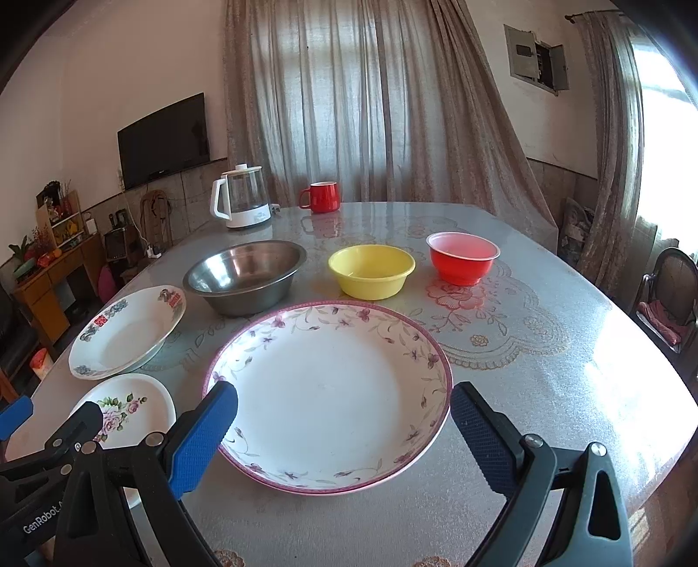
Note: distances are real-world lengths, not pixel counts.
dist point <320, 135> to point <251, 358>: 1.813 m
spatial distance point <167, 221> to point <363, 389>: 2.385 m
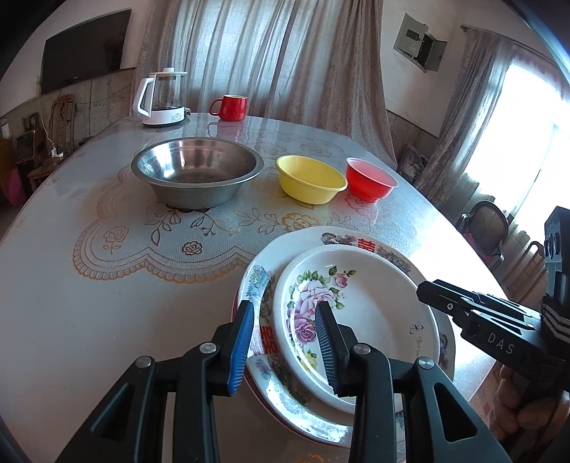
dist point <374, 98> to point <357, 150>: 1.395 m
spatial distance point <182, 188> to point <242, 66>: 1.748 m
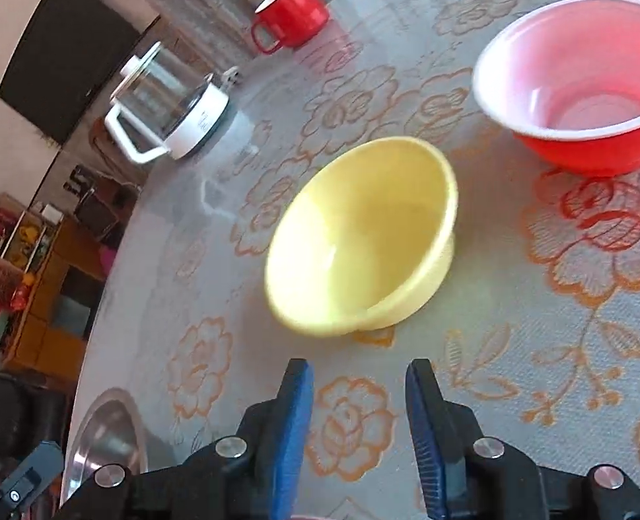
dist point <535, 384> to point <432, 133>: 0.183 m
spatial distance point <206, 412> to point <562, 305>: 0.245 m
